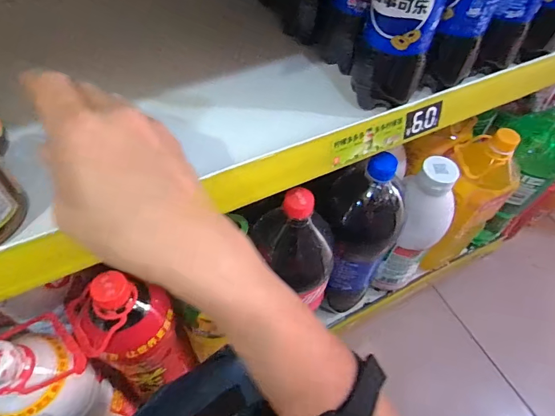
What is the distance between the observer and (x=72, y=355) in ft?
1.170

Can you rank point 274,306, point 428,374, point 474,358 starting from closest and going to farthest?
point 274,306, point 474,358, point 428,374

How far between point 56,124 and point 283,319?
16.0cm

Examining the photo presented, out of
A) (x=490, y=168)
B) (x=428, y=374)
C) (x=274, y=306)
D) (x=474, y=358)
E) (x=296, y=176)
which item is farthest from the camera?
(x=428, y=374)

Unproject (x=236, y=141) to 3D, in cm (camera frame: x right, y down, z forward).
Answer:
(-3.4, -5.6, 33.5)

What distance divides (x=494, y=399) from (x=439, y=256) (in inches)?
14.02

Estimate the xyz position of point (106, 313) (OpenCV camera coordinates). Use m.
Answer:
(-0.153, 0.095, 0.358)

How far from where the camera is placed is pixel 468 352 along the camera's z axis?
83.8 centimetres

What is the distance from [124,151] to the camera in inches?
8.04

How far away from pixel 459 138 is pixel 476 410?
62.2 centimetres

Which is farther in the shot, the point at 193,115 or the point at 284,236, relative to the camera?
the point at 284,236

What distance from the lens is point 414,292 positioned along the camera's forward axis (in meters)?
0.723

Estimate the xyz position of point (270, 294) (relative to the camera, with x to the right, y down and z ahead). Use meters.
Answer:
(-0.004, 0.049, 0.224)

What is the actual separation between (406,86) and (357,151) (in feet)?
0.233

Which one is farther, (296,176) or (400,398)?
(400,398)

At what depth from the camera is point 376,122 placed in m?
0.346

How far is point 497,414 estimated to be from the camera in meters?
0.779

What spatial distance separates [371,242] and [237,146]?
0.791ft

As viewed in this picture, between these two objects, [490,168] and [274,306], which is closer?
[274,306]

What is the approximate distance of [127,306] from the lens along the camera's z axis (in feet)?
1.175

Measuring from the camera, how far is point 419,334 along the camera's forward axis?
0.974 m

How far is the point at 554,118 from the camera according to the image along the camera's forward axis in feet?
1.783

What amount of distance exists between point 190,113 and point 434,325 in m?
0.822
